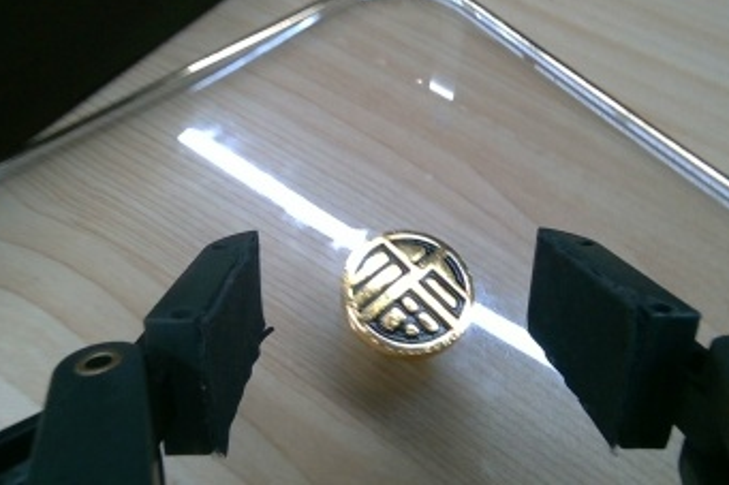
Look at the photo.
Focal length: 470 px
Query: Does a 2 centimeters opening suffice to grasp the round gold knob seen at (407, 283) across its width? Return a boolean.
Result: false
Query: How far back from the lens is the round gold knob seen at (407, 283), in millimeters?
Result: About 119 millimeters from the camera.
